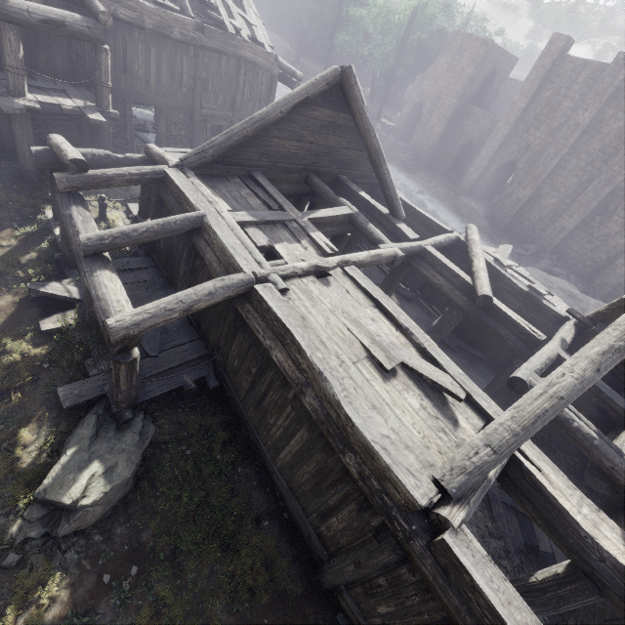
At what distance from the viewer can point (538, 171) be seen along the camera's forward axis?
84.1ft

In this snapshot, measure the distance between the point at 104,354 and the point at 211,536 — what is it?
4.56m

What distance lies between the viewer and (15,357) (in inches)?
265

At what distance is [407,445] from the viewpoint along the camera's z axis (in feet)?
15.3

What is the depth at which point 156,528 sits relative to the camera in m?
5.48

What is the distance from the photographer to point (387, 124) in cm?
3912

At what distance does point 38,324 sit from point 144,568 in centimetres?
585

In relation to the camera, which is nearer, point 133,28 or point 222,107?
point 133,28

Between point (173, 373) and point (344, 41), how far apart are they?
1856 inches

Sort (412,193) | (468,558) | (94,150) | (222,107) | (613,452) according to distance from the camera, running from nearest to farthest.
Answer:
(468,558)
(613,452)
(94,150)
(222,107)
(412,193)

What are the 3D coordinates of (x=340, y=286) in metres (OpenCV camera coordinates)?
(0.62, -0.58, 7.00)

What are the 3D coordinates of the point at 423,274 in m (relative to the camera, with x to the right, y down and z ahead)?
(3.63, -1.23, 10.23)

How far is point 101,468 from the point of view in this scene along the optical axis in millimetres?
5492

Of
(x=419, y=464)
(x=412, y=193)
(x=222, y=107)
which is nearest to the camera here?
(x=419, y=464)

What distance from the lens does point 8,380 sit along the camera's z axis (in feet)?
21.5

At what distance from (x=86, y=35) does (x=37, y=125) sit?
13.8 feet

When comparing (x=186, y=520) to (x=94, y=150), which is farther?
(x=94, y=150)

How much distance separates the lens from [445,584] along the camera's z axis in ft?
12.8

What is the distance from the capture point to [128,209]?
11672 millimetres

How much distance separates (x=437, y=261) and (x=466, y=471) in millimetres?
6996

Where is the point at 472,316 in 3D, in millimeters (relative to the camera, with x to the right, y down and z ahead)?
(4818, 133, 9430)

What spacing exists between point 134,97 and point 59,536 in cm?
1533

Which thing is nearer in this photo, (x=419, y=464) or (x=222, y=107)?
(x=419, y=464)
